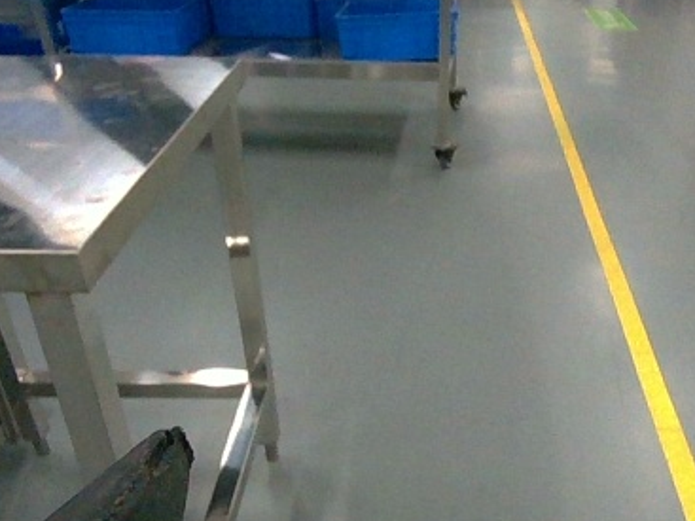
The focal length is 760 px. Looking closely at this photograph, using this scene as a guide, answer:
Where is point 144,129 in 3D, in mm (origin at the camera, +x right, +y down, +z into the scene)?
(-228, -148, 898)

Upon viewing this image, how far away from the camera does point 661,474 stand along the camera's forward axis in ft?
4.684

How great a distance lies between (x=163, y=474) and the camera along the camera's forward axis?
0.298ft

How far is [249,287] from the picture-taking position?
4.396 ft

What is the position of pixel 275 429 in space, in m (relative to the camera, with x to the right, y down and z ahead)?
(-0.140, 0.335, 1.513)

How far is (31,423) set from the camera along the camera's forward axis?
5.032ft

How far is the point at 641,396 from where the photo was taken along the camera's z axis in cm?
163.9

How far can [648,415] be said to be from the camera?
5.180 ft

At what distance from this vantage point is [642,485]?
4.612 ft

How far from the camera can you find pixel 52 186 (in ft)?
2.493

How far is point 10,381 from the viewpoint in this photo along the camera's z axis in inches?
57.98

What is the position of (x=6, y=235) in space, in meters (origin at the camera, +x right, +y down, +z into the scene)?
(-0.282, -0.020, 0.664)
